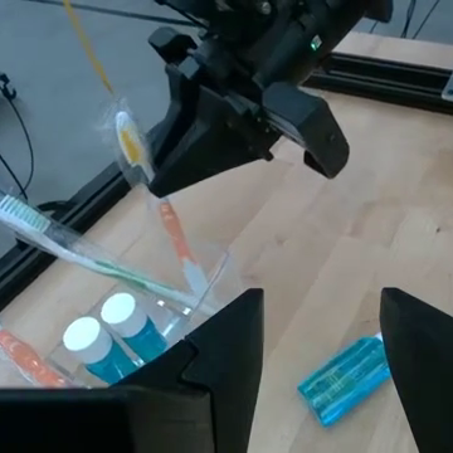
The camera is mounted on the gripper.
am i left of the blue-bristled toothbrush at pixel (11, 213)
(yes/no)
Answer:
no
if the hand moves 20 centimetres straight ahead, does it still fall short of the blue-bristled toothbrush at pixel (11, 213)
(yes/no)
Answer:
no
